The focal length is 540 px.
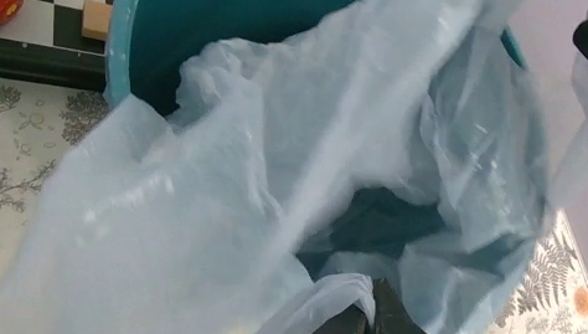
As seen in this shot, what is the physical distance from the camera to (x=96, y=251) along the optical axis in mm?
177

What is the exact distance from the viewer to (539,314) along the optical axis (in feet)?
2.125

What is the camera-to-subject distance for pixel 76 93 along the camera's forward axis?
47.8 cm

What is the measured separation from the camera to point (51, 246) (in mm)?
178

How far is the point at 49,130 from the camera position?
1.513ft

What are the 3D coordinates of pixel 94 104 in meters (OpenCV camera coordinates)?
(-0.163, -0.050, 0.482)

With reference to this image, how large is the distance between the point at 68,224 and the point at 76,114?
317 mm

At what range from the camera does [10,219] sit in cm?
43.1

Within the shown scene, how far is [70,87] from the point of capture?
476 millimetres

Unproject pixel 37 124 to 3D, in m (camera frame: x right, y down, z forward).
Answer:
(-0.198, -0.032, 0.459)

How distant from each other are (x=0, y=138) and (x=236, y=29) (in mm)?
210

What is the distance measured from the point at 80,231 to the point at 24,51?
0.304 meters

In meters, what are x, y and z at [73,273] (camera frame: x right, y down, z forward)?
(-0.067, 0.033, 0.175)

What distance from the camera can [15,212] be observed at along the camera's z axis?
43.3 centimetres

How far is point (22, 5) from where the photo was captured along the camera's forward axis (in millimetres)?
443
